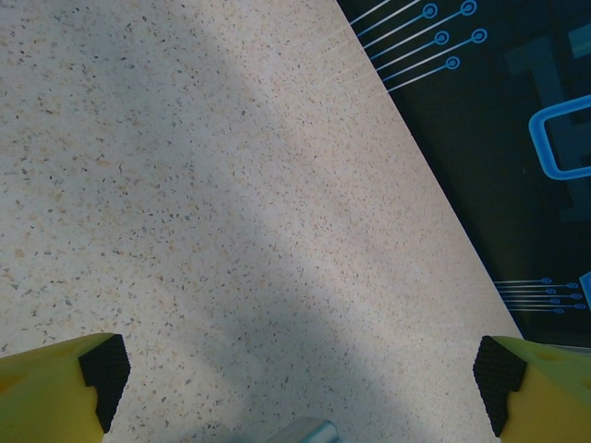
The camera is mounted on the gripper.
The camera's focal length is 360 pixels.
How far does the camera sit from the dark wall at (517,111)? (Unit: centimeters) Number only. 48.9
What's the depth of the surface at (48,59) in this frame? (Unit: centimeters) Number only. 21.0
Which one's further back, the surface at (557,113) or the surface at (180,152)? surface at (557,113)
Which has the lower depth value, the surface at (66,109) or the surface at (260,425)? surface at (66,109)
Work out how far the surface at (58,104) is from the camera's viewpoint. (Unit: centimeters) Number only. 21.1
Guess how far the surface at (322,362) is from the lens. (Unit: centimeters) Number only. 34.3
